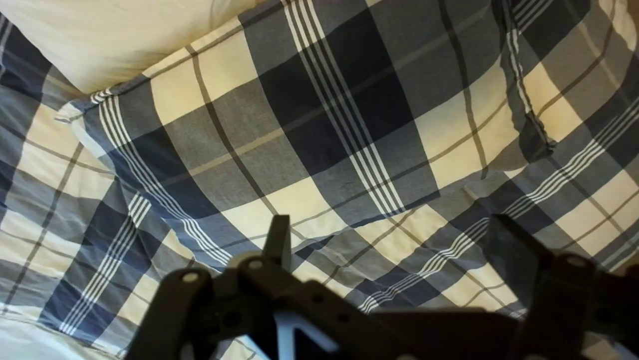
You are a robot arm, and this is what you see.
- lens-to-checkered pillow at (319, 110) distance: 50.2 centimeters
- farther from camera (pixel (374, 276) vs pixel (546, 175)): pixel (374, 276)
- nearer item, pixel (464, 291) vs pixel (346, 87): pixel (346, 87)
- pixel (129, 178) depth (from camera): 56.5 centimeters
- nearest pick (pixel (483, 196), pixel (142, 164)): pixel (142, 164)
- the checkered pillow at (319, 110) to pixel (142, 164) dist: 27.5 centimeters
